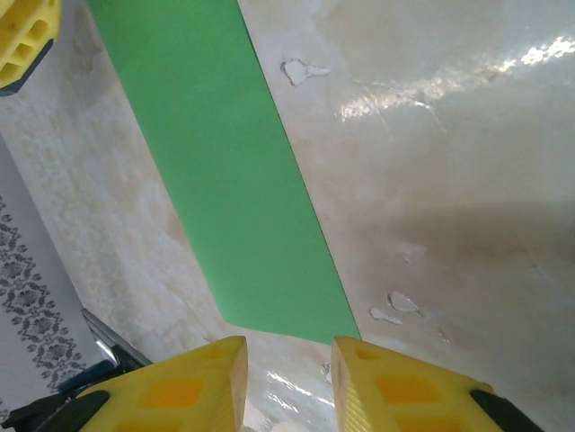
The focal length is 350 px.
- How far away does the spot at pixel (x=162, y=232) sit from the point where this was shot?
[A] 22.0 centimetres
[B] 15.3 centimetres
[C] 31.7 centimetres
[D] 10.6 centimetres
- A
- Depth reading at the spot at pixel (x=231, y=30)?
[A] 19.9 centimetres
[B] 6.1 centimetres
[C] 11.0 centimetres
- C
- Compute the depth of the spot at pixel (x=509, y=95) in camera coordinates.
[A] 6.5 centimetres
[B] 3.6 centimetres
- A
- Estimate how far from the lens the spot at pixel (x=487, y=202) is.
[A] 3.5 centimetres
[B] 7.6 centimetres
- B
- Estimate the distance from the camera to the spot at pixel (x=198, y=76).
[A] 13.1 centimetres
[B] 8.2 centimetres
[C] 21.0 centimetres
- A
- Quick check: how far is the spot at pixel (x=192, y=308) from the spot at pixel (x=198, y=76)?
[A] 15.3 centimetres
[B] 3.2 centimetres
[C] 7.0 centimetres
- A
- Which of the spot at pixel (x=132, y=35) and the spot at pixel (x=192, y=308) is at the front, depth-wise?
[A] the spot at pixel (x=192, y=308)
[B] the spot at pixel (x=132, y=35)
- B
